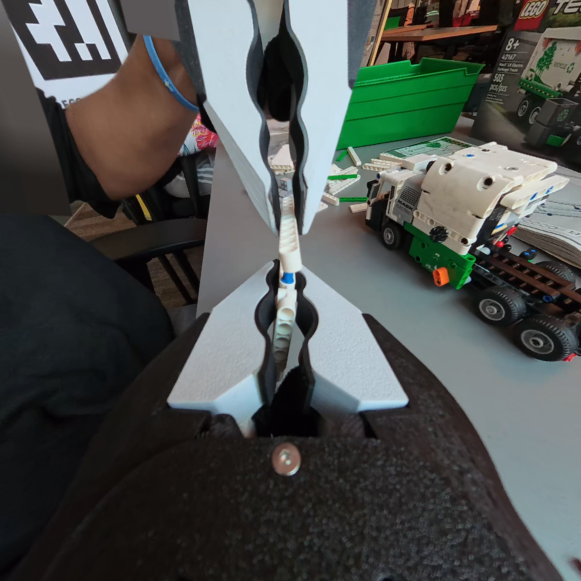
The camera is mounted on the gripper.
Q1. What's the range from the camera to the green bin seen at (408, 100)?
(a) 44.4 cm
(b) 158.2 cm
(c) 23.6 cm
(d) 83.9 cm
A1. a

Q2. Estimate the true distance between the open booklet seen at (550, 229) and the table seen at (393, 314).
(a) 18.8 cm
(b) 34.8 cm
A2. a

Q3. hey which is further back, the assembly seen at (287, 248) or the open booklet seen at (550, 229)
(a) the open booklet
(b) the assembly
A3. a

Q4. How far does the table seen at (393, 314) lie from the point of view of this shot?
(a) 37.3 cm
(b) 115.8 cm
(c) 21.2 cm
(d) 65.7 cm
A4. c

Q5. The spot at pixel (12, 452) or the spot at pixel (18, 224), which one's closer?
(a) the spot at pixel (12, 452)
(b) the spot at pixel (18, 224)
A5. a

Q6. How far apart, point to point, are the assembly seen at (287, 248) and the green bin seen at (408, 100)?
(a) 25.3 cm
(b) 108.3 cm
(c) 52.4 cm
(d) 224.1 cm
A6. c

